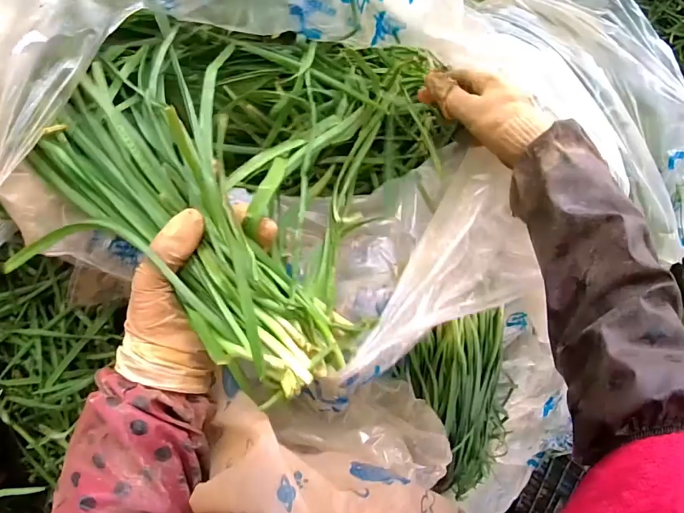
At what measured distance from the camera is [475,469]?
0.605 meters

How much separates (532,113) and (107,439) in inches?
15.70

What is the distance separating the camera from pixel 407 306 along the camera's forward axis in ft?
1.044

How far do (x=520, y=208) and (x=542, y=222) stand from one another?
3.3cm

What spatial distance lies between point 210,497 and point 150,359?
0.099m

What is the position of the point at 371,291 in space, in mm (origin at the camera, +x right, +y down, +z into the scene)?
(26, 30, 378)

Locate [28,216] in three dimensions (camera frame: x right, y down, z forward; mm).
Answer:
(-225, -30, 259)

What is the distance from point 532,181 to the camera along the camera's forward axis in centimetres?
31.8

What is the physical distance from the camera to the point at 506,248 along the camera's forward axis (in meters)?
0.403

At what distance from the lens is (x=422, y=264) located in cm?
34.9

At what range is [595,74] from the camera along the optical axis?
1.556 feet

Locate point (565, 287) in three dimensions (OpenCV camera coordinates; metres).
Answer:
(0.171, 0.022, 0.300)

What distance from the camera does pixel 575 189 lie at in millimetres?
292

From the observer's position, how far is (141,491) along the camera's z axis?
225 mm

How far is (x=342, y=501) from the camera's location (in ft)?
0.703

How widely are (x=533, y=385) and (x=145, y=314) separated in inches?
24.82

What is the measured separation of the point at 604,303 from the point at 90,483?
36.8cm
